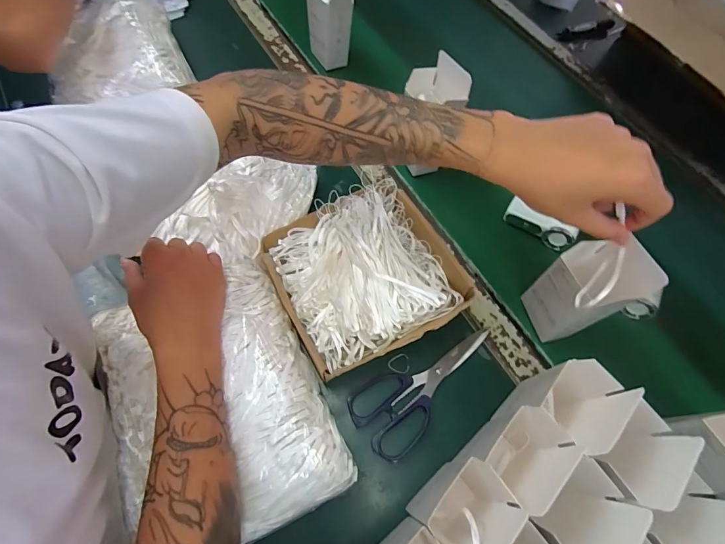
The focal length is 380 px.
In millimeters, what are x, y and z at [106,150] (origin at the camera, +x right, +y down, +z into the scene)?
(-157, -75, 237)

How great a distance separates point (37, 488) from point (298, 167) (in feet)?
1.34

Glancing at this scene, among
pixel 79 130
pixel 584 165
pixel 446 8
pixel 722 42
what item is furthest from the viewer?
pixel 446 8

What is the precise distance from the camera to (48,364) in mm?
243

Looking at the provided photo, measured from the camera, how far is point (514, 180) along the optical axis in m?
0.30

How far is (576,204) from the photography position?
30.2 cm

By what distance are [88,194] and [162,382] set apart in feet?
0.56

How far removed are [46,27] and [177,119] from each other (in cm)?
39.1

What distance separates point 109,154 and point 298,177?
0.29 metres

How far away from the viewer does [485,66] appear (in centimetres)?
75.4

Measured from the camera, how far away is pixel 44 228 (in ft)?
0.71

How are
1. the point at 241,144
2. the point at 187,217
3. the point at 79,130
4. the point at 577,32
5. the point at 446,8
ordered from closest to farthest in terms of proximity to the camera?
the point at 79,130 → the point at 241,144 → the point at 187,217 → the point at 577,32 → the point at 446,8

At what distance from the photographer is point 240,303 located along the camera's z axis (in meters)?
0.41

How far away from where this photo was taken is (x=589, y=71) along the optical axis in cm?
67.2

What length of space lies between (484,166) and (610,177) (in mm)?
87

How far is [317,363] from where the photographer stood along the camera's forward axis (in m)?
0.42

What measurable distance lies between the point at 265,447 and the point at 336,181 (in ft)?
1.16

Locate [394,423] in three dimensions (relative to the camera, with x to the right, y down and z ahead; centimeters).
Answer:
(3.4, 16.1, 40.7)

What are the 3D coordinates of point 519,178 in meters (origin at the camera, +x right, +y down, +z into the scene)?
(0.121, -0.072, 0.296)

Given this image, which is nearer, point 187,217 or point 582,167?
point 582,167

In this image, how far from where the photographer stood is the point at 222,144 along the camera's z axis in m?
0.30

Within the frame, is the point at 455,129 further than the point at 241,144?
No
